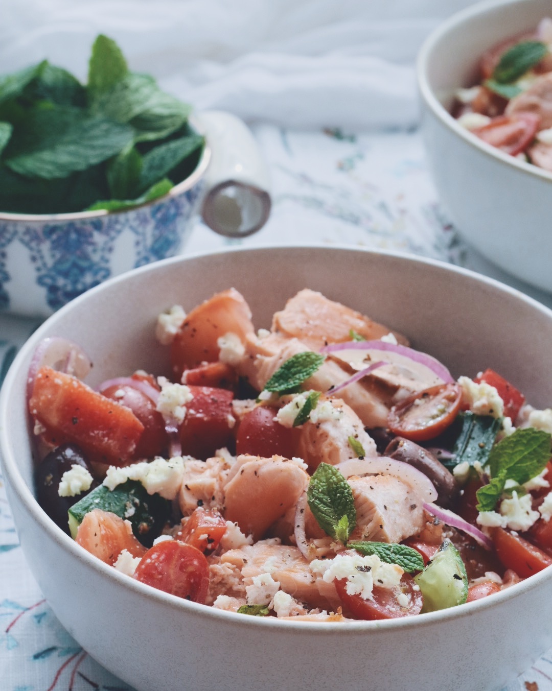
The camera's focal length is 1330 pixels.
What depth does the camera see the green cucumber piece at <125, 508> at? 42.0 cm.
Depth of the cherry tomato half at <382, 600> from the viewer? 38.3 cm.
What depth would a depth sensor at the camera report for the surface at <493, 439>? 45.2 cm.
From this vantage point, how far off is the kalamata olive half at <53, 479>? 42.5 cm.
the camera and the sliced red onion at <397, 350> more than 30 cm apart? Yes.
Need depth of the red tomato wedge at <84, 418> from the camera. 44.4 cm.
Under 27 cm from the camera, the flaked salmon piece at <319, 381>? No.
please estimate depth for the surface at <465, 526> 42.1 cm.
